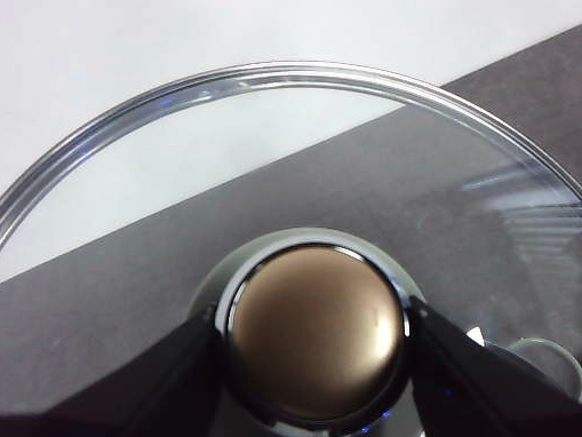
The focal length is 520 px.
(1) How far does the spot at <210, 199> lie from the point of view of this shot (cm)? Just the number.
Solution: 80.5
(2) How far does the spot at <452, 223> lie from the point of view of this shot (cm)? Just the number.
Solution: 67.6
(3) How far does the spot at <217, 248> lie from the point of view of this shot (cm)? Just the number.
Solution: 74.8
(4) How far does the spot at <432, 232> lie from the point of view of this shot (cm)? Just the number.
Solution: 67.5
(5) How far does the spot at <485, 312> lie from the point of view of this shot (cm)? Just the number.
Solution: 59.7
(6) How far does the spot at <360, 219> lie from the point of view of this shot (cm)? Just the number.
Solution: 71.3
